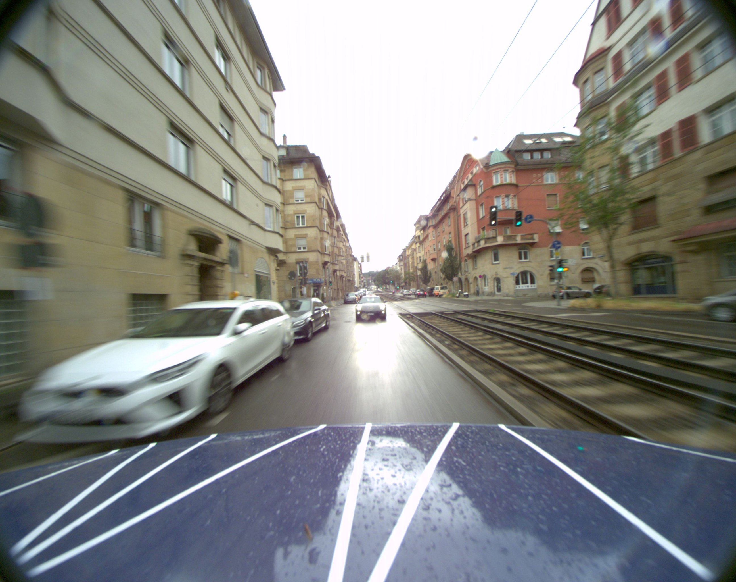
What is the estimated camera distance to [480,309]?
715 inches

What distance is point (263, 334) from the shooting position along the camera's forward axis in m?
5.04

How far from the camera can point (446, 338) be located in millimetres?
8611

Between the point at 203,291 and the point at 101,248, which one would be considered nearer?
the point at 101,248

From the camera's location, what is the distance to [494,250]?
3497 cm

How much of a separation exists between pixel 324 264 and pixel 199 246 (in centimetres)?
2749

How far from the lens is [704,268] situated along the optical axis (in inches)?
493

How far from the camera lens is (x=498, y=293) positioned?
35071 millimetres

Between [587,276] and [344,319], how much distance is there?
35627 millimetres

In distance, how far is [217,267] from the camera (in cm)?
1097

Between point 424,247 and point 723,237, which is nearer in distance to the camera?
point 723,237

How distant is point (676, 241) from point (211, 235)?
879 inches

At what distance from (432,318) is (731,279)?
13595 mm

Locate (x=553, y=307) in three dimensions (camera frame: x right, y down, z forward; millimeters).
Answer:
(13022, 921, 18264)

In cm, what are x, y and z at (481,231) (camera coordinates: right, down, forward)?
(1621, -905, 3736)

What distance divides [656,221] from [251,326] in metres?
21.7

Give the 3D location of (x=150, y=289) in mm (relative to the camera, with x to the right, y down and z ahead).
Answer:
(-6565, -146, 7756)

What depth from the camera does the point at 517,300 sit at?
101ft

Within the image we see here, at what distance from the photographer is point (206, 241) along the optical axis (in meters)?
10.0

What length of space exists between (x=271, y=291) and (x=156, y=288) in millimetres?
8994

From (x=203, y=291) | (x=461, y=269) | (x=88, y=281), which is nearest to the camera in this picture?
(x=88, y=281)

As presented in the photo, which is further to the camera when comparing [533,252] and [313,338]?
[533,252]

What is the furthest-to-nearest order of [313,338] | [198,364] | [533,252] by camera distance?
[533,252], [313,338], [198,364]
